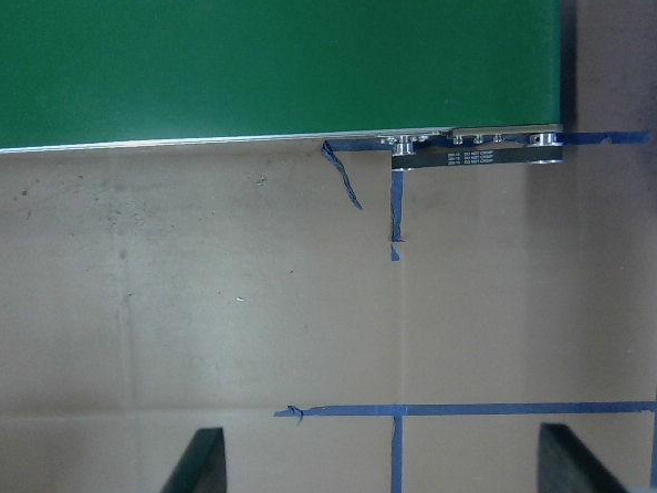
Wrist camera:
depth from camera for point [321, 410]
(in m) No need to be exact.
about 0.47 m

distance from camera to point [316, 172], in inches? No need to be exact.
about 18 in

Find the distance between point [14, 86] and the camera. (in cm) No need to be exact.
about 38 cm

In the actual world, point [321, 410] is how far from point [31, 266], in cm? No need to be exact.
about 29 cm

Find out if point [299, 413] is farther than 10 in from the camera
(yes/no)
yes

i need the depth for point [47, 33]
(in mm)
about 380 mm

